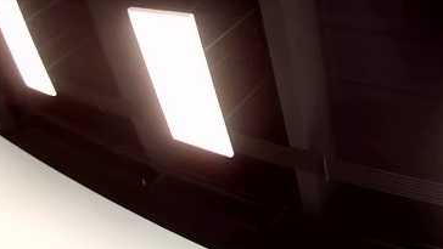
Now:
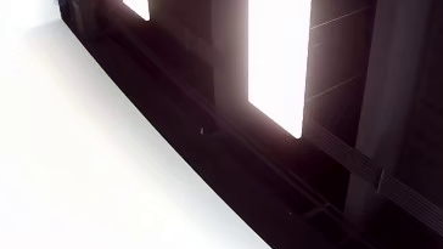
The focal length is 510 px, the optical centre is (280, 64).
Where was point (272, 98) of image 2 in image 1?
[194, 129]
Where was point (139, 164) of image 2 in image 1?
[98, 234]
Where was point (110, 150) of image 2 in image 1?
[66, 230]
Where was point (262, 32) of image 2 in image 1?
[162, 69]
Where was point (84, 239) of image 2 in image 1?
out of view
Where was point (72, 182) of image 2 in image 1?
out of view
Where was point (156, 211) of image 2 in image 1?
out of view
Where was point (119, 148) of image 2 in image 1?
[75, 226]
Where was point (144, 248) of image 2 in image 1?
out of view
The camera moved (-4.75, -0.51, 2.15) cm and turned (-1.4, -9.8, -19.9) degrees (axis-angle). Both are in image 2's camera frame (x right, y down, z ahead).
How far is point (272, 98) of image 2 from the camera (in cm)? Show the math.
Match in image 1: (194, 129)
Lens distortion: small
Without the rotation = (194, 129) rotated by (1.4, 9.8, 19.9) degrees = (266, 98)
Shift in x = 266 - 272 = -6 px, too small to triangulate
Estimated depth: about 327.5 cm
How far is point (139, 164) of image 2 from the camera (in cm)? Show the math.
Match in image 1: (98, 234)
Lens distortion: too large to triangulate
Estimated depth: about 435.4 cm
